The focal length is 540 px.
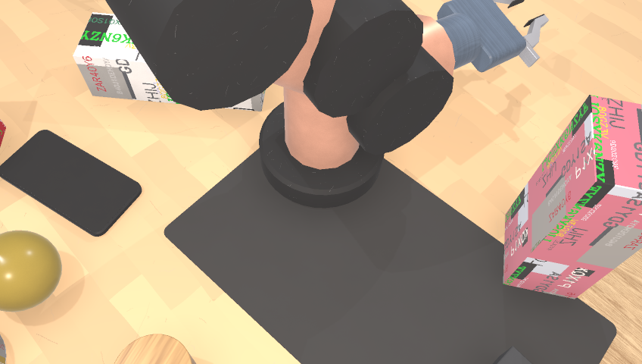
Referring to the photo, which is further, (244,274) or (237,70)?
(244,274)

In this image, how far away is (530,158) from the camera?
0.61 metres

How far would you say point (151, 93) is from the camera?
24.40 inches

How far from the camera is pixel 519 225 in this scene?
0.51 meters

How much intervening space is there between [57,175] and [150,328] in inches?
7.85

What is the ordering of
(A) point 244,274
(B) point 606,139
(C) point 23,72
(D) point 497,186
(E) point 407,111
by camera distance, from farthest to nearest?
1. (C) point 23,72
2. (D) point 497,186
3. (A) point 244,274
4. (E) point 407,111
5. (B) point 606,139

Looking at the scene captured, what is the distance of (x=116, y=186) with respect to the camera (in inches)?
22.10

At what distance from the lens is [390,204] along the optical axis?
0.57 m

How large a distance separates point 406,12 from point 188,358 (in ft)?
1.03

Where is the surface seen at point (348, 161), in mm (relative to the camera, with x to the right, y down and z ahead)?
(29, -21, 556)

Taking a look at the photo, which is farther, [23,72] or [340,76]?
[23,72]

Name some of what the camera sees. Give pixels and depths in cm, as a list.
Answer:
- phone (70, 182): 56.2 cm
- box (579, 204): 39.0 cm

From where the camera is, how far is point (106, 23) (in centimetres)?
60.4

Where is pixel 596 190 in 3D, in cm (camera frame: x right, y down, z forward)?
(19.2, 0.6, 37.2)

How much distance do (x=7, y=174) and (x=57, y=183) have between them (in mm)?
55

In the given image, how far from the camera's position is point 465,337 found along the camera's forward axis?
0.50 meters

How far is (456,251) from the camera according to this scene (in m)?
0.55

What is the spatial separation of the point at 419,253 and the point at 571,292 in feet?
0.48
